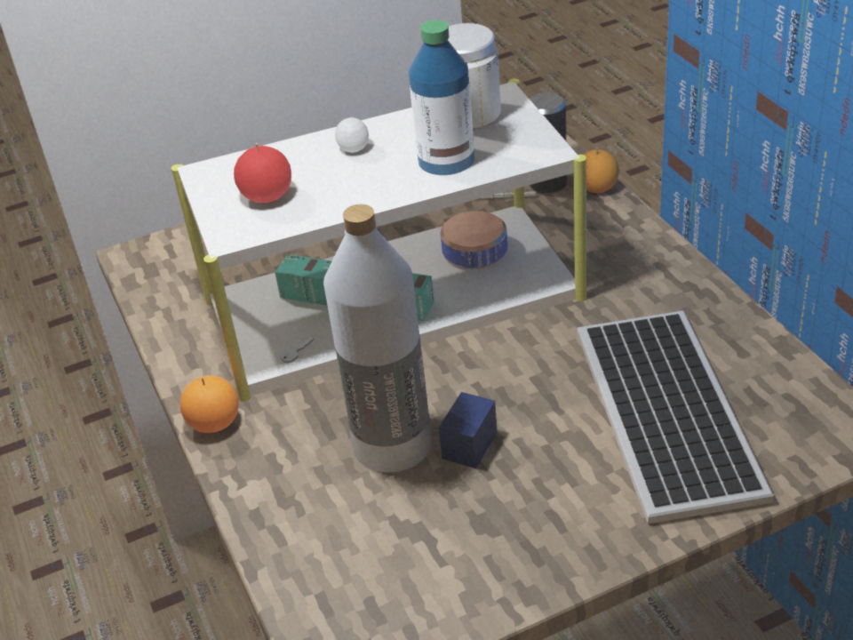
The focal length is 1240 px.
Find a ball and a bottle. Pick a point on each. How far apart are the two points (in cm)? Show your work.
Ball: pixel (352, 134), depth ≈ 142.2 cm
Bottle: pixel (378, 347), depth ≈ 121.8 cm
Offset across the image ≈ 24.3 cm
Depth offset = 142.2 - 121.8 = 20.4 cm
Straight-line distance = sqrt(offset across the image^2 + depth offset^2) = sqrt(24.3^2 + 20.4^2) = 31.7 cm
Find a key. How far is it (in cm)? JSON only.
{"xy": [293, 353], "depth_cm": 146.5}
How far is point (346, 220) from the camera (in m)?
1.161
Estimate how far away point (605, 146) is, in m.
3.443
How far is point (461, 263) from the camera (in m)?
1.560
